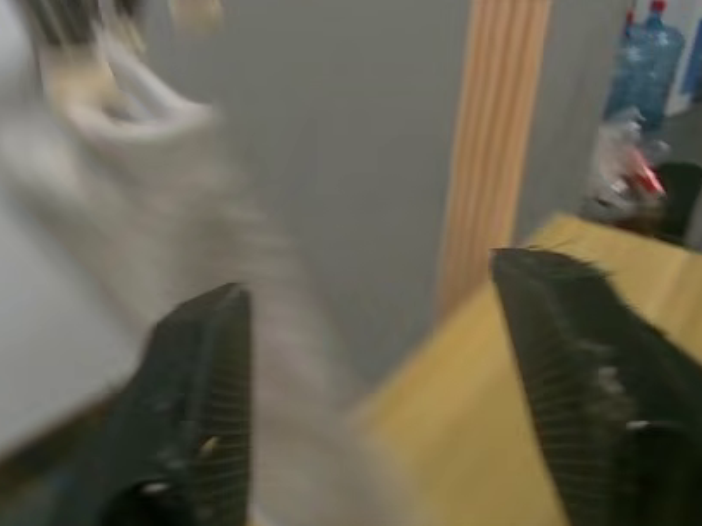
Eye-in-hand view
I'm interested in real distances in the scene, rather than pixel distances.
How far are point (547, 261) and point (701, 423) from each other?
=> Point (547, 261) and point (701, 423) are 34 millimetres apart.
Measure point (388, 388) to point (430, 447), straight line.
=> As the crow flies, point (388, 388) to point (430, 447) is 37 millimetres.
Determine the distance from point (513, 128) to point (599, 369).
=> The estimated distance from point (599, 369) to point (513, 128) is 342 millimetres.
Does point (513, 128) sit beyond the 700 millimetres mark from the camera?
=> No
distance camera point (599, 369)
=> Measured from the camera, point (599, 369) is 74 millimetres away.
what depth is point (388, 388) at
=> Measured from the camera, point (388, 388) is 326 millimetres away.
